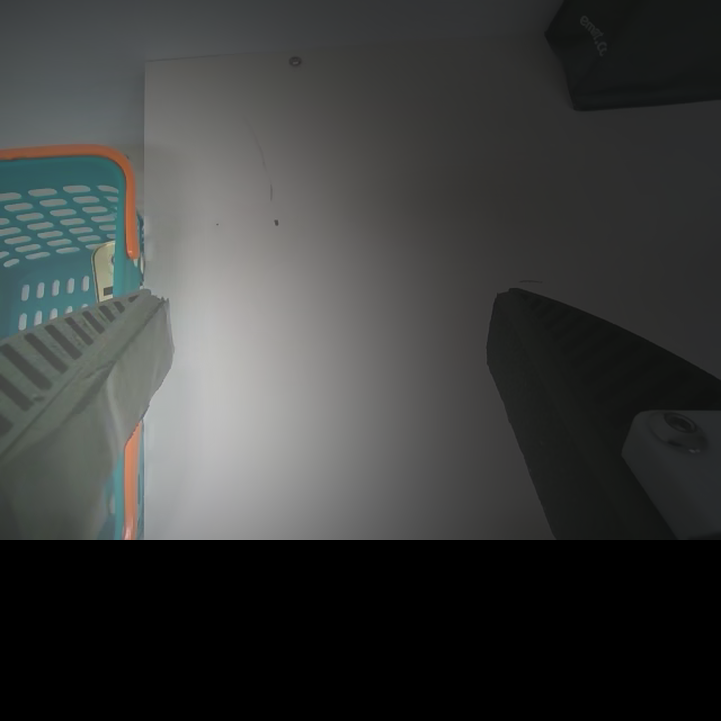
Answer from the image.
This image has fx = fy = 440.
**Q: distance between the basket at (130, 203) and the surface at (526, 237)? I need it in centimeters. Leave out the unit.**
37

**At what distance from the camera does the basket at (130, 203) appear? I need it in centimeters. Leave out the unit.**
37

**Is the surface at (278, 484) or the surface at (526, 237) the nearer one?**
surface at (278, 484)

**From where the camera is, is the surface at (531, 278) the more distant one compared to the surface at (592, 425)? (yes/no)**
yes

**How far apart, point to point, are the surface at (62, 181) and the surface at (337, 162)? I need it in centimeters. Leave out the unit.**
27

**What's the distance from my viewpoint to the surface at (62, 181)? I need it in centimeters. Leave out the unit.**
43

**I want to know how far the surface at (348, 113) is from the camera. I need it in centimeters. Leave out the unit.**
49

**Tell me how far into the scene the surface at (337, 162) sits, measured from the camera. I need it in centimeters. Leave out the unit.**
47

